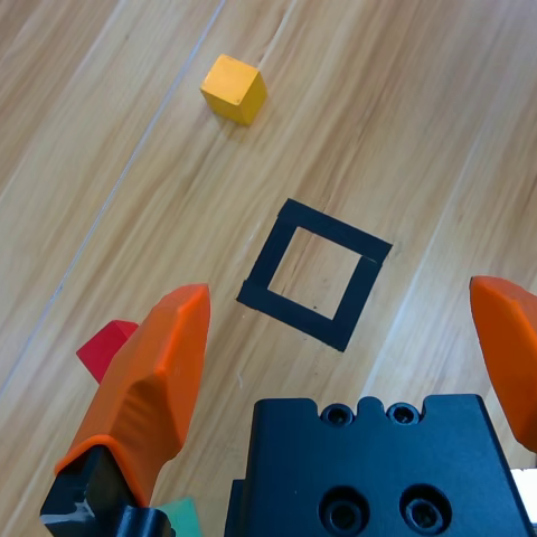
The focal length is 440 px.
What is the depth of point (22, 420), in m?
0.378
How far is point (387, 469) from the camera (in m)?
0.067
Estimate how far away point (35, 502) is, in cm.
36.4
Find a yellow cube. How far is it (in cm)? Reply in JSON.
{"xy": [233, 88], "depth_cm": 37.7}
